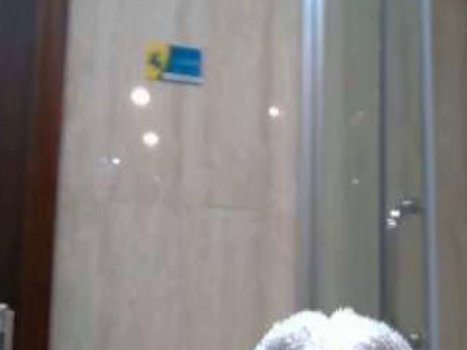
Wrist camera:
> Next: the white towel or the blue-yellow sticker, which is closer to the camera?
the white towel
> I need the length of the blue-yellow sticker. (Unit: centimeters)
about 11.8 cm
